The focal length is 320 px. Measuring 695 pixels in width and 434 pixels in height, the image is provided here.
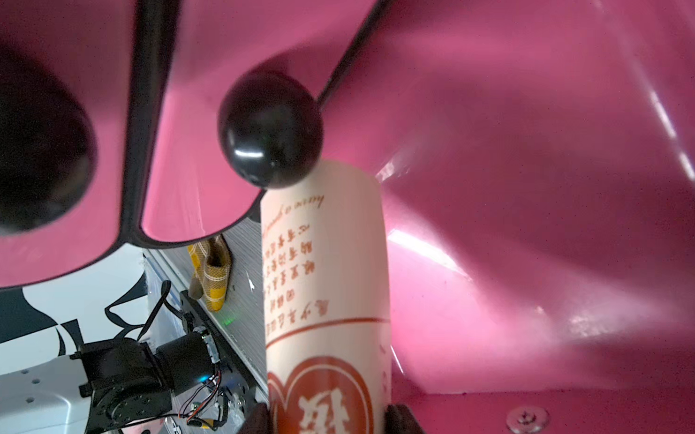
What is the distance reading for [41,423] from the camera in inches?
10.83

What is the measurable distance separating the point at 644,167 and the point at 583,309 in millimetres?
52

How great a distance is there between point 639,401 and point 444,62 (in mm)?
137

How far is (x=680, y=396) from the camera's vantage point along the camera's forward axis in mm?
106

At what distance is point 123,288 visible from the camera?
23.71 inches

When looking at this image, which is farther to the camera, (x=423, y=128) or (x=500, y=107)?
(x=423, y=128)

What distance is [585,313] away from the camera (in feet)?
0.40

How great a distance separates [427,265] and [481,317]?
3.5 centimetres

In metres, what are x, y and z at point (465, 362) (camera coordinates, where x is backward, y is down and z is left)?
(-0.163, 0.072, -0.062)

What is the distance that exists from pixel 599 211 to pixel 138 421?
0.45 meters

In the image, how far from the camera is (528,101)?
11.7 cm

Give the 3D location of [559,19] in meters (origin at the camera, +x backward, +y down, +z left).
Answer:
(-0.106, -0.058, -0.067)

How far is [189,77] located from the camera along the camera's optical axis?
6.9 cm

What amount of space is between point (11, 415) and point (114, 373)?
78mm

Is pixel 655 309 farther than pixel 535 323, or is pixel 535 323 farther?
pixel 535 323

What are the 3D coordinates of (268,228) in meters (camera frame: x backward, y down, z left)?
(-0.092, 0.004, 0.024)

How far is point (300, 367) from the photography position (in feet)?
0.25

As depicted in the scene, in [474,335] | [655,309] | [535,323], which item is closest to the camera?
[655,309]

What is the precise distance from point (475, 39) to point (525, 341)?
119 millimetres

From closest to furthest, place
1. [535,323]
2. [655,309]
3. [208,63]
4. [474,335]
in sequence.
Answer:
1. [208,63]
2. [655,309]
3. [535,323]
4. [474,335]

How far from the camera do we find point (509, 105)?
12.1cm

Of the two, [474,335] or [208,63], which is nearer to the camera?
[208,63]

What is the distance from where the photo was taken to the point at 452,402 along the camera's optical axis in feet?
0.54
